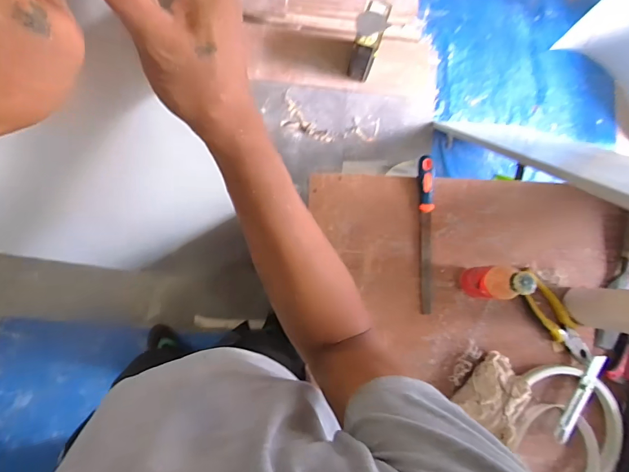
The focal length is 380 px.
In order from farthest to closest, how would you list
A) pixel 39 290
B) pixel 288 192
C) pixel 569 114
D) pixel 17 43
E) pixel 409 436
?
pixel 569 114, pixel 39 290, pixel 288 192, pixel 409 436, pixel 17 43

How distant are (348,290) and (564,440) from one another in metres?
0.61

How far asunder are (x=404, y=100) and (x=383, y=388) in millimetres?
1488

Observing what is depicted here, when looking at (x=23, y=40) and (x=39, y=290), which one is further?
(x=39, y=290)

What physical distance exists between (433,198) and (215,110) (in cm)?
56.2

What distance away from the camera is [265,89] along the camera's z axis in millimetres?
1565

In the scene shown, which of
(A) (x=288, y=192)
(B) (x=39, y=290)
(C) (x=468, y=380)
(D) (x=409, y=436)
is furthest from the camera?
(B) (x=39, y=290)

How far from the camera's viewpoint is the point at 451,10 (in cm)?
165.1

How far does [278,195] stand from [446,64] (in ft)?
5.20

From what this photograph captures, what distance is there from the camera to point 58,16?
0.17 meters

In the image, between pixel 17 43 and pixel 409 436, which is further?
pixel 409 436

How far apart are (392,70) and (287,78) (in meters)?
0.43

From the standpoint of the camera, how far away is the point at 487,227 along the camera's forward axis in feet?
2.43

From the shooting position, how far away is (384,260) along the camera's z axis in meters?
0.72

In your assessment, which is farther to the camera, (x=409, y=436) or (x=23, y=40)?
(x=409, y=436)

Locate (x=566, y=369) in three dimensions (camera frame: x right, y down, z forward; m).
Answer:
(0.456, 0.240, 0.675)

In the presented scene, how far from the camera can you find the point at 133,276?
1.45 meters

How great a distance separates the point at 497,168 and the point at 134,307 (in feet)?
4.96

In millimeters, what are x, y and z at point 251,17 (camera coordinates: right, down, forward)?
(-243, -852, 1521)

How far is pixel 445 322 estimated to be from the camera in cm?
69.8

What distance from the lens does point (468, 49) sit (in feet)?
5.40

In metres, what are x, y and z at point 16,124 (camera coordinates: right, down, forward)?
(-0.135, -0.050, 0.180)

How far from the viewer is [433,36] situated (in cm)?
163.4
